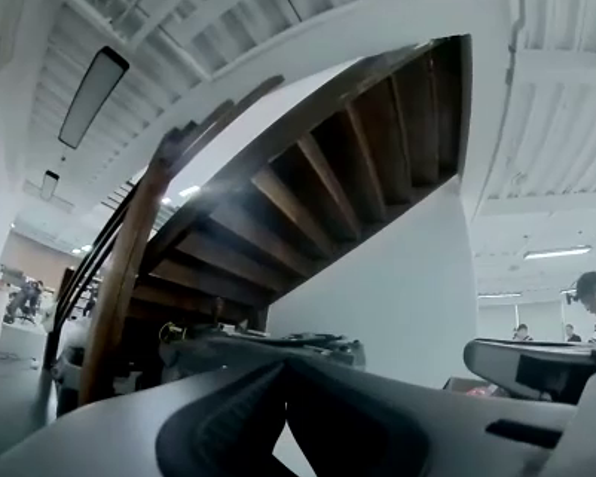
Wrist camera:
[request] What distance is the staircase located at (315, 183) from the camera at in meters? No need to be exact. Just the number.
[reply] 1.4
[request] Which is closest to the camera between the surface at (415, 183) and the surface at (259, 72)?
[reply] surface at (259, 72)
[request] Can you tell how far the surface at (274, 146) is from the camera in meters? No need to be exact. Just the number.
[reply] 1.1
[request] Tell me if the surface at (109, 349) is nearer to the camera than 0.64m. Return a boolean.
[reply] False
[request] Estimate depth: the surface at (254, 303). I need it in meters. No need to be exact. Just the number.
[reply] 2.2
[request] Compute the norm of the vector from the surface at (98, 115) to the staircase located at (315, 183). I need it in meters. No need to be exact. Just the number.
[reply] 2.3
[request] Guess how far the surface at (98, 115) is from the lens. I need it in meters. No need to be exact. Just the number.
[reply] 1.6
